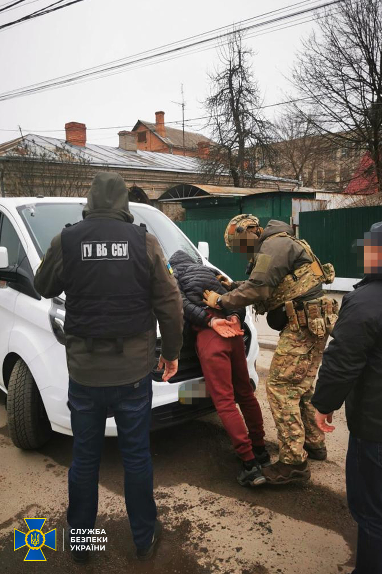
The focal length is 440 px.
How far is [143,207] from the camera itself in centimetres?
436

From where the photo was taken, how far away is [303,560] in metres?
2.27

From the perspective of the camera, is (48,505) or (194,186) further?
(194,186)

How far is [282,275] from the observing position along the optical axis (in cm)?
282

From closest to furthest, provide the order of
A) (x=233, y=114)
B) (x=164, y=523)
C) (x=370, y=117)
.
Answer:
(x=164, y=523) < (x=370, y=117) < (x=233, y=114)

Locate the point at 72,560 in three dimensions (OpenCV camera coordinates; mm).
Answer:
(-625, 1439, 2326)

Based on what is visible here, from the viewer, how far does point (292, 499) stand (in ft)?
9.18

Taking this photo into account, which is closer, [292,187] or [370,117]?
[370,117]

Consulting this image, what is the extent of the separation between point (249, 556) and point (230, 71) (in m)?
21.8

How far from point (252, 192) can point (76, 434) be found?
14.3 m

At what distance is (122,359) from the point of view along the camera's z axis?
6.88ft

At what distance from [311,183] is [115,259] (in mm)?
32243

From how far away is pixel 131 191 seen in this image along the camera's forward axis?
222 inches

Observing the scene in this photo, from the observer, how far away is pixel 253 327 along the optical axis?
145 inches

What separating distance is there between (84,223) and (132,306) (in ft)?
1.49

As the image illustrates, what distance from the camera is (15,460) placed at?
3.32 metres

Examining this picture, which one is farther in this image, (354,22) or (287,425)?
(354,22)

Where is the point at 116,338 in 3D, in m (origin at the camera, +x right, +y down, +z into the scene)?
(-0.35, 0.24, 2.08)

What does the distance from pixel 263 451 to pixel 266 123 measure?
2051 cm

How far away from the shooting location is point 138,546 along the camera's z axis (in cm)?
227

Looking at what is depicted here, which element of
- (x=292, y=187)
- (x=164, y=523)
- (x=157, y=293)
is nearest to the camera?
(x=157, y=293)

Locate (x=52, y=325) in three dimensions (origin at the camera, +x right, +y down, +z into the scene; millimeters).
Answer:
(-918, 256, 2934)

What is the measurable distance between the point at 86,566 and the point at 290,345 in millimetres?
1726
